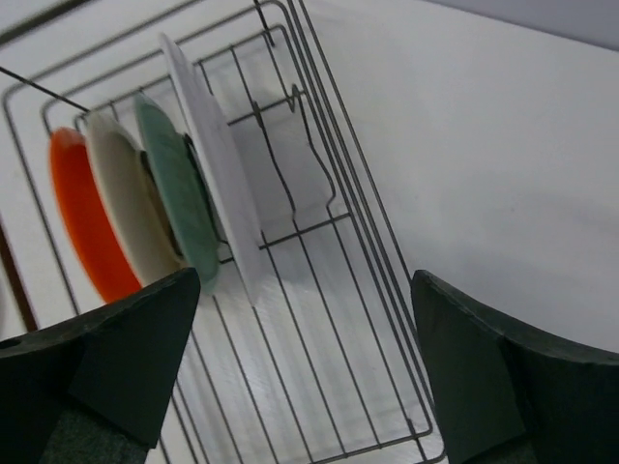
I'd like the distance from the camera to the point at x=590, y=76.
Approximately 30.4 centimeters
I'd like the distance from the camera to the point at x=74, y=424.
Approximately 7.4 centimeters
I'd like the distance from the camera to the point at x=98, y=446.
Approximately 8.3 centimeters
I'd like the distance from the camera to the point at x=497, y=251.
Approximately 31.7 centimeters
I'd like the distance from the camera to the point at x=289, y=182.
Approximately 33.8 centimeters
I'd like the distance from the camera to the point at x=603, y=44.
Approximately 30.2 centimeters
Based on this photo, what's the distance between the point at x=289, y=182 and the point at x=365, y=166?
Approximately 6.8 centimeters
